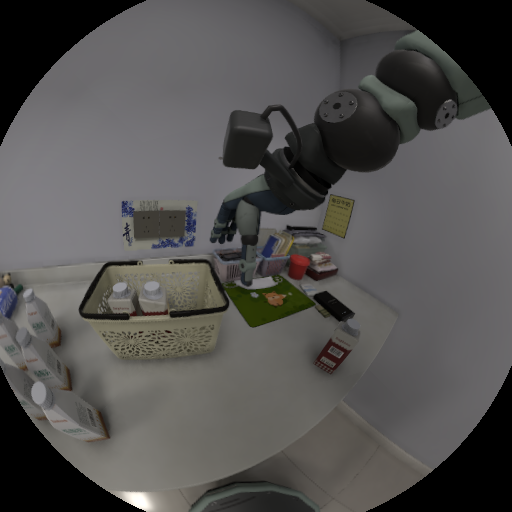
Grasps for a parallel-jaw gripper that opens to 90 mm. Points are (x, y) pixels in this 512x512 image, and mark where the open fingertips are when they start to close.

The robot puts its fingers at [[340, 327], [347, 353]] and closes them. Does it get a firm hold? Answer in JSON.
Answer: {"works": false, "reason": "slips"}

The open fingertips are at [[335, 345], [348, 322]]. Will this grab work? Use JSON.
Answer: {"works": true}

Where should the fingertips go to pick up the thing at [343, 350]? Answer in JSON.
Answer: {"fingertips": [[331, 326], [360, 343]]}

